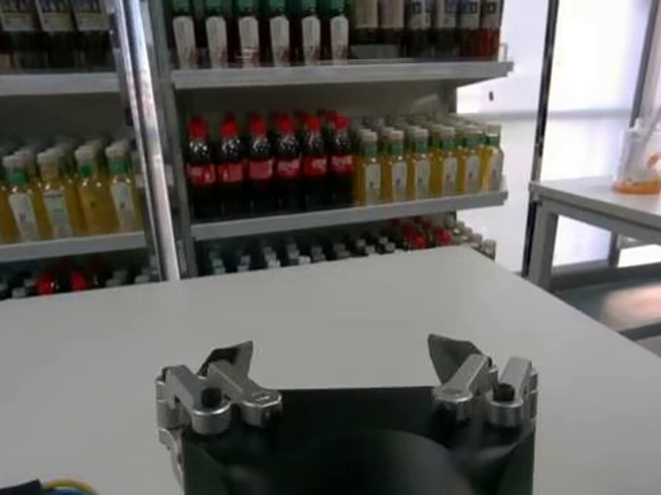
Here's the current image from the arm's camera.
Depth of point <12, 327> from the viewer? (in cm) Tell me briefly.
It's roughly 48.7 centimeters from the lens.
If I'm looking through this camera, how far away is point <586, 104>? (in cm) Tell me briefly.
Depth: 209.0 centimeters.
From the camera's point of view, is point <466, 89> or point <199, 244> farther away? Tell me briefly.
Point <466, 89> is farther.
Tell me the distance from the viewpoint to point <166, 22>. (in cm) Tell me briefly.
102.8 centimeters from the camera.
what is distance of point <178, 347> to the camera
(in cm) Tell me briefly.
43.7 centimeters, roughly.
Give me the range from the camera to point <626, 167>. (in cm) Tell me briefly.
Depth: 99.9 centimeters.
